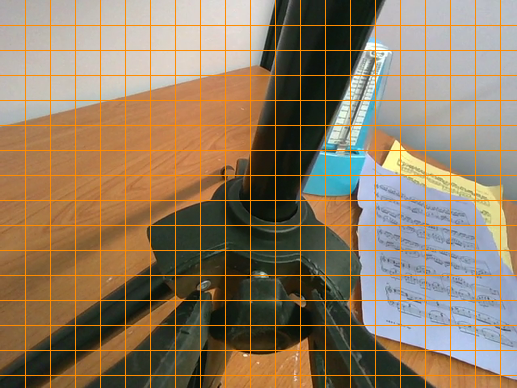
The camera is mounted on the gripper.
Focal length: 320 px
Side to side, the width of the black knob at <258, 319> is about 0.021 m.
